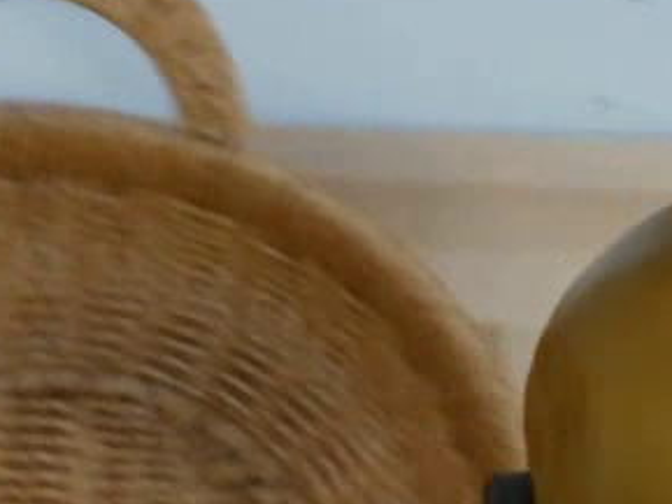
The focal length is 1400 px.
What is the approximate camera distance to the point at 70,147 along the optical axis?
0.361 metres

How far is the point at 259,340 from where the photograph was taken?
15.19 inches

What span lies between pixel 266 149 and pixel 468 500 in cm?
16.0

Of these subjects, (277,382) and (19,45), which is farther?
(19,45)

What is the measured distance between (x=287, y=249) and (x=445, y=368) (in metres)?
0.056

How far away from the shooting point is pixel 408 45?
1.601 ft

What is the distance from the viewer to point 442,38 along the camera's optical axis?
1.606ft

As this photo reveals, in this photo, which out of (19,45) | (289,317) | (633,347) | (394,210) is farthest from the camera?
(19,45)

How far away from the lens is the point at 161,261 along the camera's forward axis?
386mm

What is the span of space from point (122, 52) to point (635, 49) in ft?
0.577

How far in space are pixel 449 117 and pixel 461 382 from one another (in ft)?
0.535

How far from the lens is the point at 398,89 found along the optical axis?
0.478 m

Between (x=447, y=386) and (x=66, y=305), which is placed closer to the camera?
(x=447, y=386)

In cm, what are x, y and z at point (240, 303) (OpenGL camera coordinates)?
(-2.6, -1.4, -38.4)

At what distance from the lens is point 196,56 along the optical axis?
34.3cm

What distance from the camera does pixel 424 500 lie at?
0.362 m

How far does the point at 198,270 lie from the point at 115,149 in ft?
0.142

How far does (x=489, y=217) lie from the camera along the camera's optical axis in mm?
434

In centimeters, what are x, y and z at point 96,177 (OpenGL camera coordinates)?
(-6.1, 1.9, -37.0)

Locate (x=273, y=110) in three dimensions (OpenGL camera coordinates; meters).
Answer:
(-0.021, 0.047, -0.474)

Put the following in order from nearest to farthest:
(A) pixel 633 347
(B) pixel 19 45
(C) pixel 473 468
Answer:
(A) pixel 633 347, (C) pixel 473 468, (B) pixel 19 45

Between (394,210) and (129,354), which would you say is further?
(394,210)

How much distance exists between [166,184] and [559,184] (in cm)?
13.5
